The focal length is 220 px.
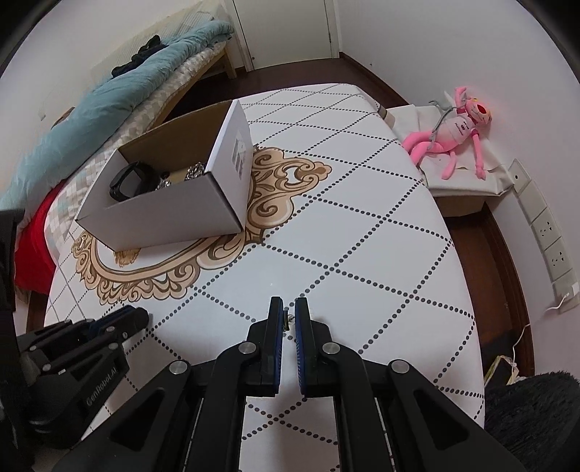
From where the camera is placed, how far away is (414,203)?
17.4 centimetres

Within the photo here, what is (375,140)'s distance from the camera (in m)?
0.221

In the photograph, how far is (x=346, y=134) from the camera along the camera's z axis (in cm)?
23.3

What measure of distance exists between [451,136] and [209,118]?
68.2 centimetres

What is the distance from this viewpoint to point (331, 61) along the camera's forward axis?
5.043ft

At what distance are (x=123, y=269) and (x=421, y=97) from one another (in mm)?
1188

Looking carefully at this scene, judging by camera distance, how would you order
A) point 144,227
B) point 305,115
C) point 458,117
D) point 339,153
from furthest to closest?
point 458,117 > point 305,115 > point 339,153 > point 144,227

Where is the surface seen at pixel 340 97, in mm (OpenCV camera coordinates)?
(81, -229, 283)

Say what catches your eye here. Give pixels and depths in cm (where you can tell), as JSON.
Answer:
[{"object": "box", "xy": [162, 214], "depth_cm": 15.9}, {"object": "tablecloth", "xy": [363, 218], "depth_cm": 17.6}, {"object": "pink plush toy", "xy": [450, 134], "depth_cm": 48.9}, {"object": "small metal earring", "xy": [288, 320]}, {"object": "teal duvet", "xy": [108, 98]}]

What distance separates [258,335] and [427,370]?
11.8cm

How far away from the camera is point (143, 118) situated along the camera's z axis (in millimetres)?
497

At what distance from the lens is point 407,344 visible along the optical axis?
12.4cm

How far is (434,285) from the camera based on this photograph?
138 millimetres

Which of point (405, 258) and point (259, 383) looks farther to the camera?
point (405, 258)

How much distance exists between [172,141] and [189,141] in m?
0.023

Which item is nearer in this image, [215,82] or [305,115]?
[305,115]

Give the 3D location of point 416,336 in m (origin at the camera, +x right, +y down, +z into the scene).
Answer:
(0.087, 0.061, 0.125)

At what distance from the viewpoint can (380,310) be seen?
0.457 feet
